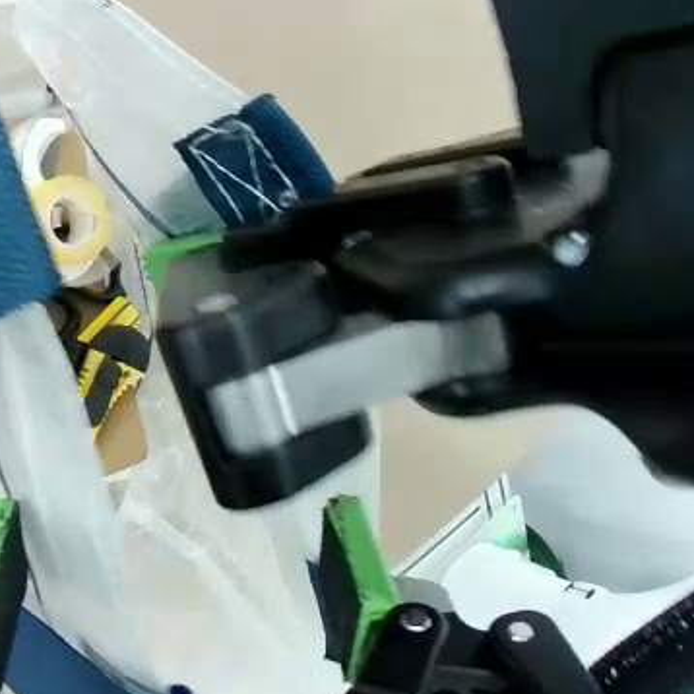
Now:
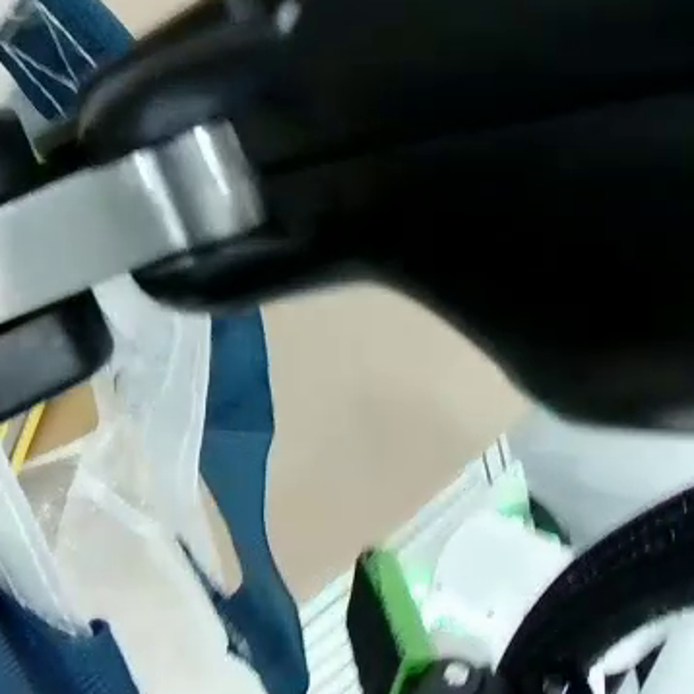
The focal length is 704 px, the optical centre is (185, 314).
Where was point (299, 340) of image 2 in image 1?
hidden
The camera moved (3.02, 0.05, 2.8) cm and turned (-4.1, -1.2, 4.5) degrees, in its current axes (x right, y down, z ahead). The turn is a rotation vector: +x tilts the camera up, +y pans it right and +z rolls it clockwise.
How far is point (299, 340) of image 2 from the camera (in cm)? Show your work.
In image 1: hidden, so can't triangulate
Depth by eye ≈ 45.3 cm
